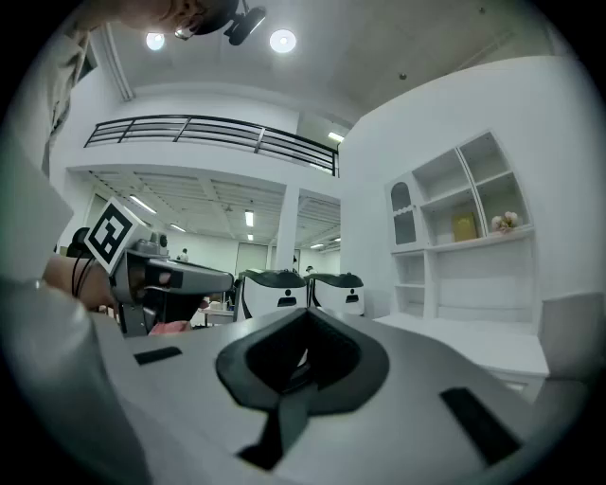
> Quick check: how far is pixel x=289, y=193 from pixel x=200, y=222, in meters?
The distance is about 3.634 m.
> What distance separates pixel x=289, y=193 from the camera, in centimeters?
I'd estimate 203.6 cm.
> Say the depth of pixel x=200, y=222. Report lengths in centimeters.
Maybe 392.0 cm.
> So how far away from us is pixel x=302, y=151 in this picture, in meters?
Around 2.443 m.
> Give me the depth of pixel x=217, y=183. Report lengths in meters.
The depth is 2.308 m.
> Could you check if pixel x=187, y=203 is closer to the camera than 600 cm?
yep
